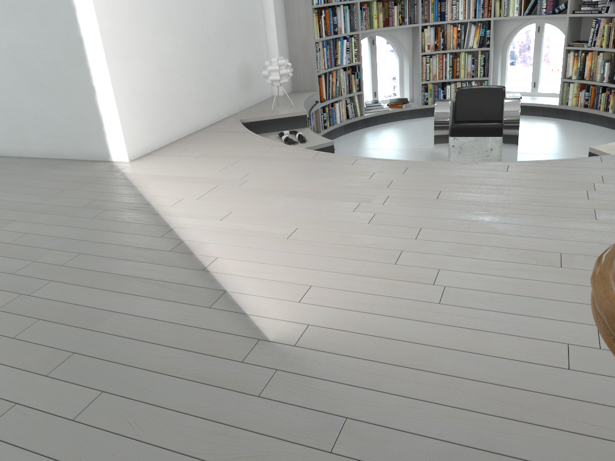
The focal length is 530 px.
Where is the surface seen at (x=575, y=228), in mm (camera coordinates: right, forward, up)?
(1250, 2481, -67)

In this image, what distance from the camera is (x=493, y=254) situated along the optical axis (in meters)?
2.33

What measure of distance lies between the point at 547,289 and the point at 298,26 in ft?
16.4

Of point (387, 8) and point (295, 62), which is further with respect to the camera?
point (387, 8)

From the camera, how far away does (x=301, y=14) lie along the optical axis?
6.19 meters

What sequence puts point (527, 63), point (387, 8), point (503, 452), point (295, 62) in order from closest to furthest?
point (503, 452) → point (295, 62) → point (387, 8) → point (527, 63)

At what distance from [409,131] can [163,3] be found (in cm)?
368

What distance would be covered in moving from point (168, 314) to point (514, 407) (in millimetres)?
1295

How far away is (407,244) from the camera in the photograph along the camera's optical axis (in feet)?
8.15

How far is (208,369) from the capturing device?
177 centimetres

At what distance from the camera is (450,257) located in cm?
234

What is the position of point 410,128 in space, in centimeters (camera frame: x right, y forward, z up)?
(138, 714, 115)

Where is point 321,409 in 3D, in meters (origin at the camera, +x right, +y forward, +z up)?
(0.04, 1.56, -0.57)

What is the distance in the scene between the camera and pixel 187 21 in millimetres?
4795

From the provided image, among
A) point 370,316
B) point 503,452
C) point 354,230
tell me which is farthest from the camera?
point 354,230

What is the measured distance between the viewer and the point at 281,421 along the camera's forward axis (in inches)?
60.2

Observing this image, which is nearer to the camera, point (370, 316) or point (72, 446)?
point (72, 446)

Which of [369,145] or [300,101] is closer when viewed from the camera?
[300,101]

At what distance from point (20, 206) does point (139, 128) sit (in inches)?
46.8

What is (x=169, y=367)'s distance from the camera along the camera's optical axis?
5.92 ft

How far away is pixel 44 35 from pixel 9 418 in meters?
3.34

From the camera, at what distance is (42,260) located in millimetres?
2677

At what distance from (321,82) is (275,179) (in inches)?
135
